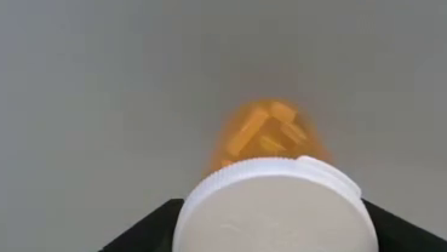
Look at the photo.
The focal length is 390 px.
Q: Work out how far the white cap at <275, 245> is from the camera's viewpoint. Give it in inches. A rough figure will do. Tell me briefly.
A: The white cap at <275, 245> appears at a camera distance of 3 in.
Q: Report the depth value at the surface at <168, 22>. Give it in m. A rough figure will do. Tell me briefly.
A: From the lens, the surface at <168, 22> is about 0.16 m away.
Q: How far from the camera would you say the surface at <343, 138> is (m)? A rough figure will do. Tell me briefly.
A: In this image, the depth of the surface at <343, 138> is roughly 0.16 m.
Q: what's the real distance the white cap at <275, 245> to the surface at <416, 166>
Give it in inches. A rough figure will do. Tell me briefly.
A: The Euclidean distance from the white cap at <275, 245> to the surface at <416, 166> measures 4 in.
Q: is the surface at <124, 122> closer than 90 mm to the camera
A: no
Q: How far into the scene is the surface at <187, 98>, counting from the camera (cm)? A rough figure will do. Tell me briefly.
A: The camera sees the surface at <187, 98> at a depth of 17 cm.
